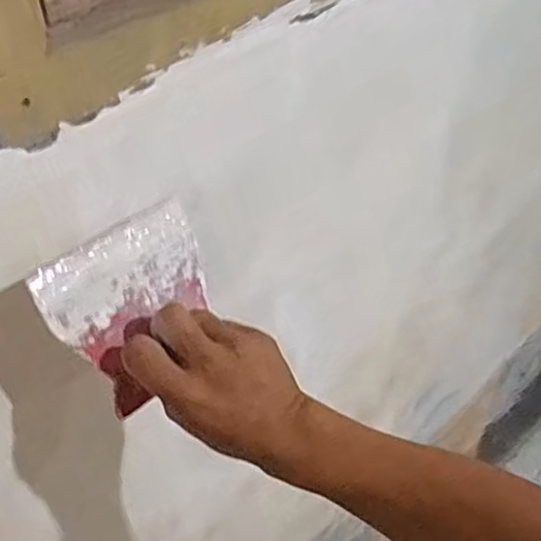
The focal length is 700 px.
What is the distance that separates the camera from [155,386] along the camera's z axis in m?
0.426

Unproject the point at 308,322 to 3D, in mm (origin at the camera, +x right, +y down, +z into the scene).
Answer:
(40, 61, 774)

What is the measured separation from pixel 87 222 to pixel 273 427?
0.609 ft

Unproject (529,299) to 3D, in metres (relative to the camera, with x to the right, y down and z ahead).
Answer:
(0.461, 0.060, 1.276)

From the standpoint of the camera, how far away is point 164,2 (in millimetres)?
465

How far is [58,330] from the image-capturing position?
0.422 meters

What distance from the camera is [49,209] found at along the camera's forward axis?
44.8 cm

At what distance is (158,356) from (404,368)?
675mm

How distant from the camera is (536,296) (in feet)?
4.318

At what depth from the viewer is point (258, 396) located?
43.5 centimetres

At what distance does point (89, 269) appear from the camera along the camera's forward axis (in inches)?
17.22

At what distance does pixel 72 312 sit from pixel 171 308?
6.1cm

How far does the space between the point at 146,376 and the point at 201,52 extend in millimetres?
225

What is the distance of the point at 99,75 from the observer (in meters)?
0.447

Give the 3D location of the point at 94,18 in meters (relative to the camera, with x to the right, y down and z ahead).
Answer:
(-0.105, -0.146, 0.435)

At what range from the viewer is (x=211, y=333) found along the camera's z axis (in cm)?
43.9
